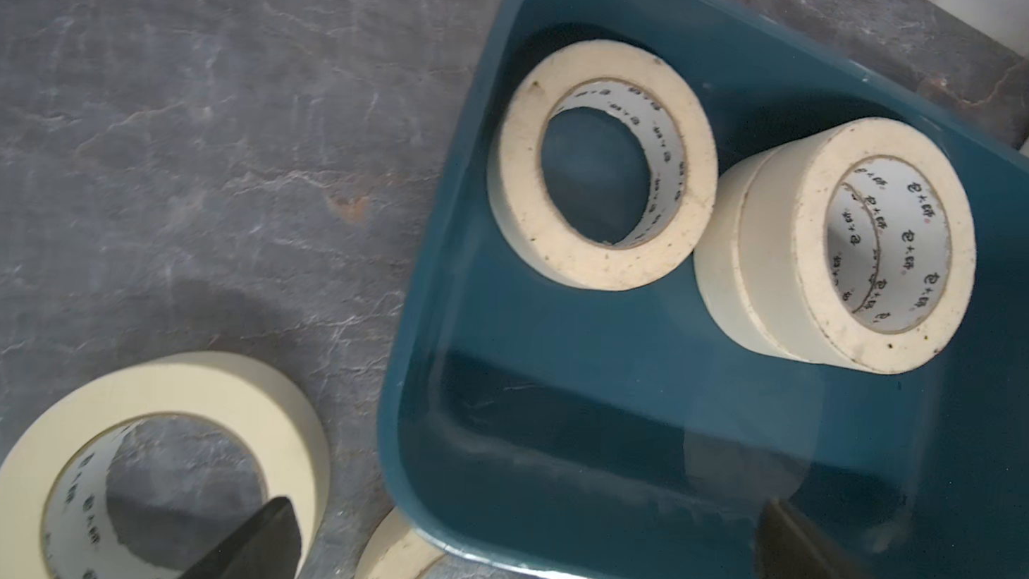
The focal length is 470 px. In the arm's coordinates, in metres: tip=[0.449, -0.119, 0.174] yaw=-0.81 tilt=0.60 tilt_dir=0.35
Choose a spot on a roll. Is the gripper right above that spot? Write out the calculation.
Roll: pixel (602, 75)
Where the gripper would land: (444, 385)
Error right in the picture ≈ 0.071 m
Error up in the picture ≈ 0.144 m
Picture right, in the arm's axes = (cos(yaw), sin(yaw)) = (cos(-0.81), sin(-0.81)) = (0.689, -0.724)
Picture up, in the arm's axes = (-sin(yaw), cos(yaw)) = (0.724, 0.689)
Move = error right × picture right + error up × picture up = 0.071 × (0.689, -0.724) + 0.144 × (0.724, 0.689) = (0.153, 0.048) m
New position = tip + move = (0.449, -0.119) + (0.153, 0.048) = (0.602, -0.071) m
Distance to move = √(0.153² + 0.048²) = 0.160 m
Lined up (within 0.02 m)? 0.160 ≥ 0.02, so no
